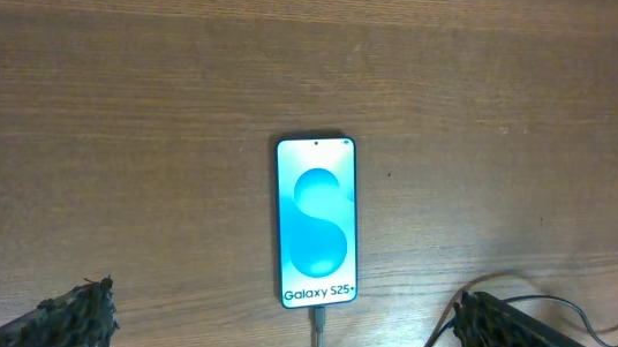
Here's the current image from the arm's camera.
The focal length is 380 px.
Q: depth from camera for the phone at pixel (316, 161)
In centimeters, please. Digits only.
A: 34.1
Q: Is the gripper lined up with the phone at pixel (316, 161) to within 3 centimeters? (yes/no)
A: no
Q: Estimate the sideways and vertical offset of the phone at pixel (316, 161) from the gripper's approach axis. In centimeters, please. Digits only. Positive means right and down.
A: 2.2, 6.6
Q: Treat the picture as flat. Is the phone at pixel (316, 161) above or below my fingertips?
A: above
